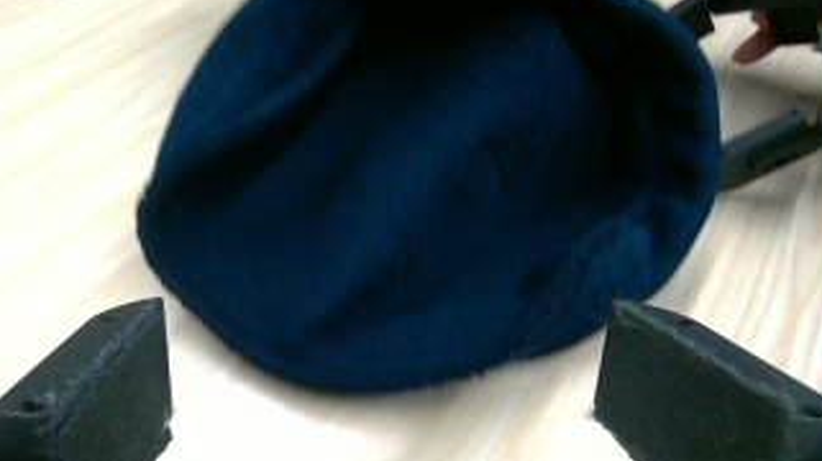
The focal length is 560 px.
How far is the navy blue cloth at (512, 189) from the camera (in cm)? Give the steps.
Actual span ≈ 19.4 cm
Opposite edges: (149, 189), (715, 189)
Span in pixels = 715 - 149 = 566 px
Distance = focal length * actual span / span in pixels = 560 * 19.4 / 566 = 19.2 cm
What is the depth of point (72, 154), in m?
0.256
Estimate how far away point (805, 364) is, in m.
0.199
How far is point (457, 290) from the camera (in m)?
0.201
